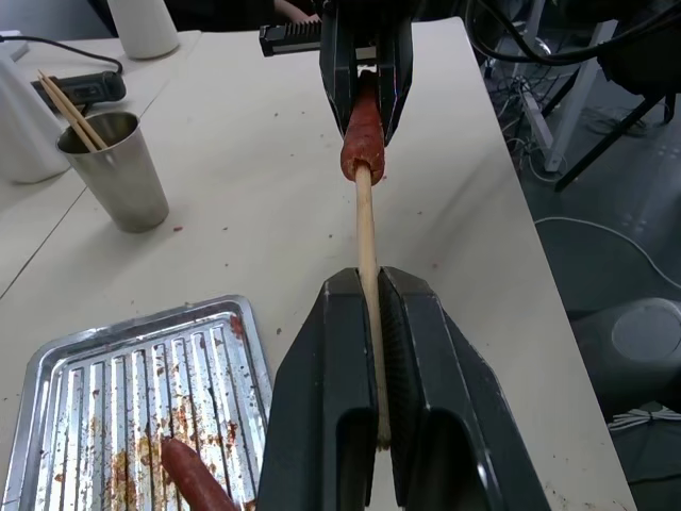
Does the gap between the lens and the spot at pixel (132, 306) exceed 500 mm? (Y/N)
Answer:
N.
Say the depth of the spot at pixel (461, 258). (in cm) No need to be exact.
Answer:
Roughly 32 cm from the viewpoint.
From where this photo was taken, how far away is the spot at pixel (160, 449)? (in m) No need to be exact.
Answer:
Its depth is about 0.24 m.
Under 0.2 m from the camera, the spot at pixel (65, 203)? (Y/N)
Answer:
N.
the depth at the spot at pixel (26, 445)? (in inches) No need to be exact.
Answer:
Approximately 9 in.
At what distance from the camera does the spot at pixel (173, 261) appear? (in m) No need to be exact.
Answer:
It's 0.34 m away.
